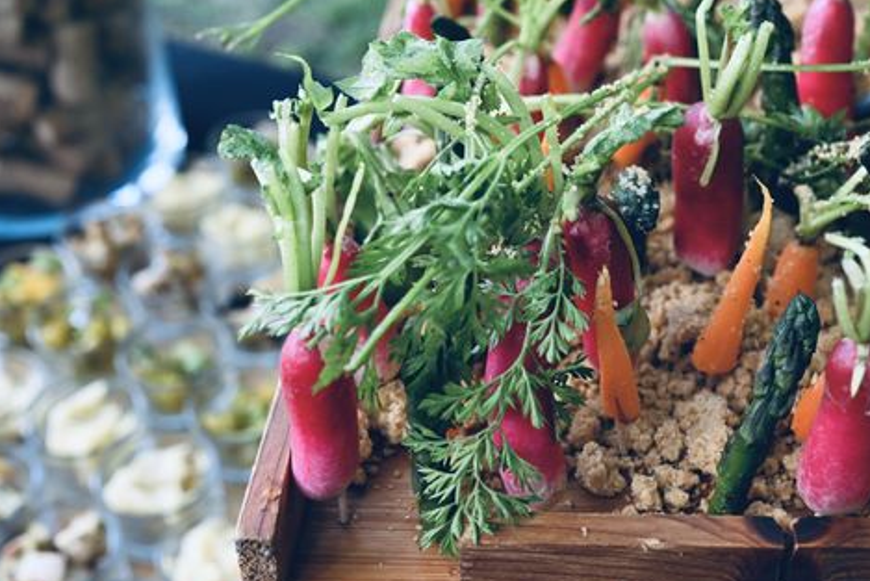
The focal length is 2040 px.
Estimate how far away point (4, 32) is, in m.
0.920
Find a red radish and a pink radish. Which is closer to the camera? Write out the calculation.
Red radish: pixel (835, 28), depth ≈ 63.5 cm
Pink radish: pixel (524, 427), depth ≈ 54.5 cm
Depths: 54.5 < 63.5
Closer to the camera: pink radish
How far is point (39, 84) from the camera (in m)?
0.948
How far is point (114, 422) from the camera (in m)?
0.862
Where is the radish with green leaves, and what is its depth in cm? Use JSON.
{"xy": [715, 154], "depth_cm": 57.6}
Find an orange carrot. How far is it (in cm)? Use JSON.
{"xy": [735, 303], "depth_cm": 57.5}
